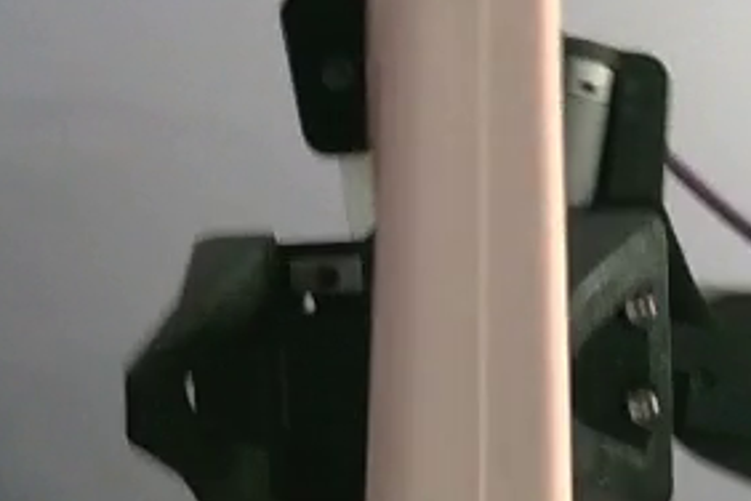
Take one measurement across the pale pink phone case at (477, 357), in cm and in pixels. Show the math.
Physical span ≈ 1.3 cm
Edge pixels: (371, 357), (568, 357)
Span in the image = 568 - 371 = 197 px
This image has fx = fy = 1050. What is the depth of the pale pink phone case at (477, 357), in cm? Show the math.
Distance from the camera = focal length × physical span / span in the image = 1050 × 1.3 / 197 = 6.9 cm
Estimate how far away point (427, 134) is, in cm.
7.5
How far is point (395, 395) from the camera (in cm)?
6.9
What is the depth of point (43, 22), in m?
0.654
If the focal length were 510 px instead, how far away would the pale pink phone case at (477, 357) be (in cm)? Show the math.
Distance from the camera = focal length × physical span / span in the image = 510 × 1.3 / 197 = 3.4 cm
